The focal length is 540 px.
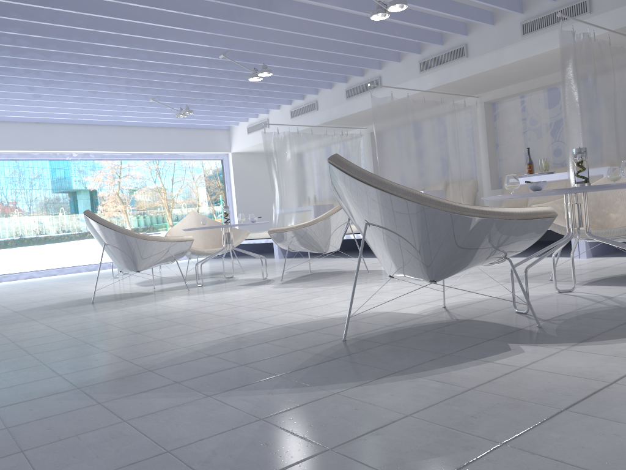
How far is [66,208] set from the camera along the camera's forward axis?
10.5 meters

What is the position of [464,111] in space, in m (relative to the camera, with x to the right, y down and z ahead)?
(2.00, -1.63, 7.15)

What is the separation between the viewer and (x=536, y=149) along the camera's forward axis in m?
6.95

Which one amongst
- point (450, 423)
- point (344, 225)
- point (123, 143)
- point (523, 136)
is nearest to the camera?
point (450, 423)

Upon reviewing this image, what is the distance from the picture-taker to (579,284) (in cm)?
309

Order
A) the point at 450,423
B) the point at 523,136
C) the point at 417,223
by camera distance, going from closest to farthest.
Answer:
the point at 450,423, the point at 417,223, the point at 523,136

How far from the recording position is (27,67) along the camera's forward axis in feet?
19.6

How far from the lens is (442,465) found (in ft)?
3.44

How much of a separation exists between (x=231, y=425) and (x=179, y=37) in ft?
16.5

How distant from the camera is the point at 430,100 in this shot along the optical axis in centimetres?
673

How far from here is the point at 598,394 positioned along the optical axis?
4.42 feet

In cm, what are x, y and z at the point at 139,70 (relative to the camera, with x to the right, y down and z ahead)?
(-215, -204, 673)

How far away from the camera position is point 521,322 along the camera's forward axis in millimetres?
2233

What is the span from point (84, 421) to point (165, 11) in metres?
4.52

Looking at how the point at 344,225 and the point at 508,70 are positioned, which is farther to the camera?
the point at 508,70

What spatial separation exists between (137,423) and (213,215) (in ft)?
36.5

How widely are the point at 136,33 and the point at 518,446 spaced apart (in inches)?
207

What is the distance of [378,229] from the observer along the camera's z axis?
7.19 ft

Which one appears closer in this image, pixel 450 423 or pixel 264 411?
pixel 450 423

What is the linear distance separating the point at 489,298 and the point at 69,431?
2.17m

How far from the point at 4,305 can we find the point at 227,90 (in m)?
4.34

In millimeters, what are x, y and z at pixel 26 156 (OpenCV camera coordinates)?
(-4543, -1246, 8599)

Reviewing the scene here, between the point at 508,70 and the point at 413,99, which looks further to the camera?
the point at 413,99
